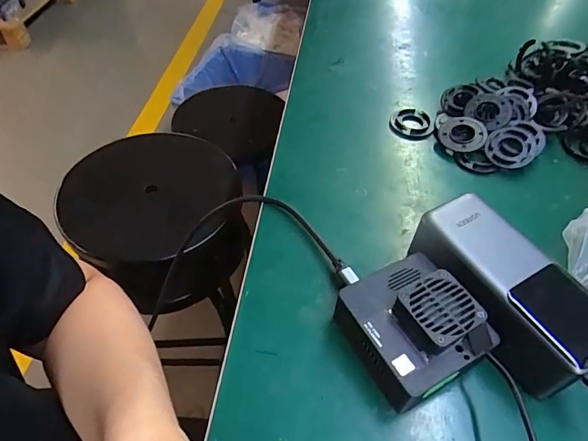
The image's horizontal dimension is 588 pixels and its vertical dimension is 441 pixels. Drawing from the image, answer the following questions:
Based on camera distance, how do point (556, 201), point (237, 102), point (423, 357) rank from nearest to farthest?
point (423, 357), point (556, 201), point (237, 102)

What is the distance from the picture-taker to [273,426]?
24.8 centimetres

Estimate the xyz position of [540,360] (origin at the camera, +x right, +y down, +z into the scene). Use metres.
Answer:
(0.141, 0.081, 0.240)

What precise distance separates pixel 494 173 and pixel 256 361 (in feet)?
0.915

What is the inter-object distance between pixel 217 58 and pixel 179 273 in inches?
43.68

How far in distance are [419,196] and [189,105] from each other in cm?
97.1

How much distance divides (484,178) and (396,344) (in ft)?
0.703

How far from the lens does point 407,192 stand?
37.6 cm

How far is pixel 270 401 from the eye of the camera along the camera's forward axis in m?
0.256

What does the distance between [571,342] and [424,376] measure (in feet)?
0.266

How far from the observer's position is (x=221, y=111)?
1.153 meters

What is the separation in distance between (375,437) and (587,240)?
209mm

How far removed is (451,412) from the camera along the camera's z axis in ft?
0.837

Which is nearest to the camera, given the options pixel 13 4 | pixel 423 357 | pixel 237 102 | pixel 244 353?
pixel 423 357

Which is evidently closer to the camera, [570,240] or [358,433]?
[358,433]

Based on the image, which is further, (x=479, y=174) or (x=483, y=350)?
(x=479, y=174)

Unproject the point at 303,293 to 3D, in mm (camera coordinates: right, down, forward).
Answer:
(7, 54, 305)

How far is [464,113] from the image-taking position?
426 mm

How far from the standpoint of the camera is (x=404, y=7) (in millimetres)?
660

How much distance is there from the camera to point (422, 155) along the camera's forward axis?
0.410 metres

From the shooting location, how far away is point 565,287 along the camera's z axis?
10.10 inches

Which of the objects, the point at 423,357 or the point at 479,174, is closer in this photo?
the point at 423,357

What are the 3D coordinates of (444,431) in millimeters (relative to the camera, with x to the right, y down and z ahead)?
(89, 125, 248)
